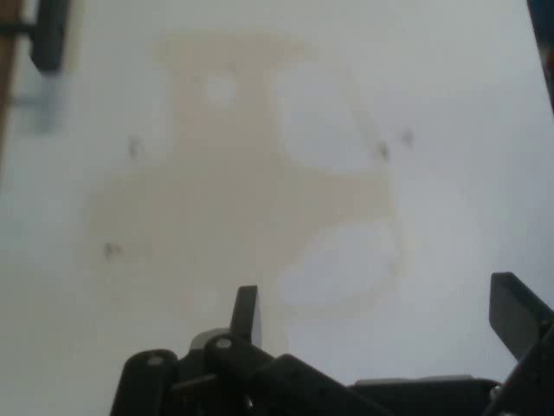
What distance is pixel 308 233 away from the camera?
37.2 cm

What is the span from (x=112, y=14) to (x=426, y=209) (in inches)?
11.20

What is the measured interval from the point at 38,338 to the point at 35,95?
7.05 inches

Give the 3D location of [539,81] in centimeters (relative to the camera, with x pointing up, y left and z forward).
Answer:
(10.0, -20.8, 41.9)

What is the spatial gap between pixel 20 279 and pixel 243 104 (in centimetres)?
19.9

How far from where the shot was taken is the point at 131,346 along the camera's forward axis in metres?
0.343

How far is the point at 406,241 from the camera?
375mm

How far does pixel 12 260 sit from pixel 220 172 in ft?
0.500

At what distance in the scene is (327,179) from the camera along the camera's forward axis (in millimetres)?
385

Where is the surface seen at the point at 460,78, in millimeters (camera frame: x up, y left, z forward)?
(101, -144, 415)

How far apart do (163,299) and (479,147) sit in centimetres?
25.8

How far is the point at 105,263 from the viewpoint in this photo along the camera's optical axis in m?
0.359

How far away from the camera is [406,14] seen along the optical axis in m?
0.422

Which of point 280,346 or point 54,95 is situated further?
point 54,95

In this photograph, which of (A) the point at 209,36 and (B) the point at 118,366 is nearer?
(B) the point at 118,366

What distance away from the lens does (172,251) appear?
0.363 meters

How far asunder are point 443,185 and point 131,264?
23.1cm

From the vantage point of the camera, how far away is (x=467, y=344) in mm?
357

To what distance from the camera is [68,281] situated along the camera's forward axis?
35.5 cm

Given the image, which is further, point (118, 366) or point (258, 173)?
point (258, 173)

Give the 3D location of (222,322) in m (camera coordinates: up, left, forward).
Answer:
(-0.077, 0.037, 0.351)
